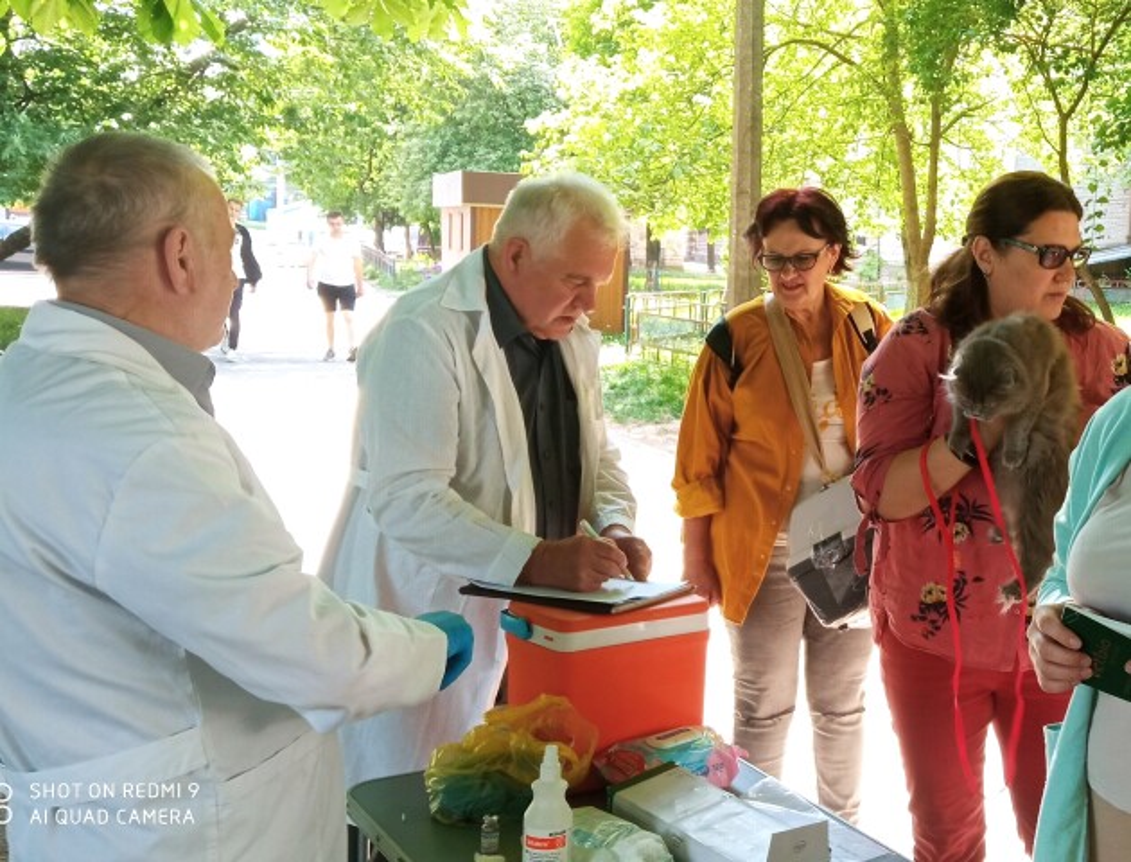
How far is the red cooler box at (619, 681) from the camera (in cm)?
185.2
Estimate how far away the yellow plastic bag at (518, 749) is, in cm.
173.3
